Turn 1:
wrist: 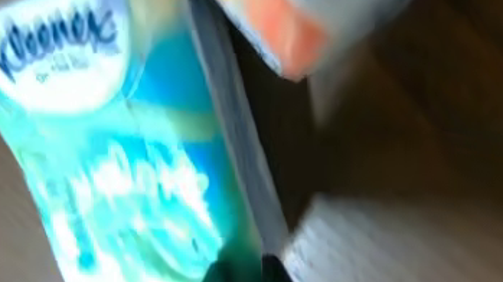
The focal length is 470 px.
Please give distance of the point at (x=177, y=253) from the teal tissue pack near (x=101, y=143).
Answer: 2.8 centimeters
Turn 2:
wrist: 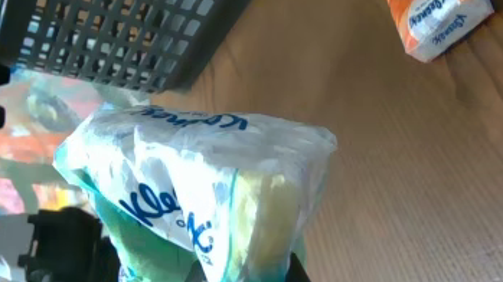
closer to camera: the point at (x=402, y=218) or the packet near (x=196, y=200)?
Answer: the packet near (x=196, y=200)
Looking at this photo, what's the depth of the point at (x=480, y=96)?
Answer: 28.0 centimeters
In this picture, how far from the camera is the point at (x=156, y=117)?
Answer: 11.7 centimeters
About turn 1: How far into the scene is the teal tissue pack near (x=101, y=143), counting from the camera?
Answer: 9.5 centimeters
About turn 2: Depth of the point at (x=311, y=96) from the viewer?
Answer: 42.9 centimeters
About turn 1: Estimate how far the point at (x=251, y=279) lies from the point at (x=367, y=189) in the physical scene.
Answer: 4.1 centimeters
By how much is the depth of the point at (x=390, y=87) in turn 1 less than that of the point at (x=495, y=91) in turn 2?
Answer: 17.1 centimeters
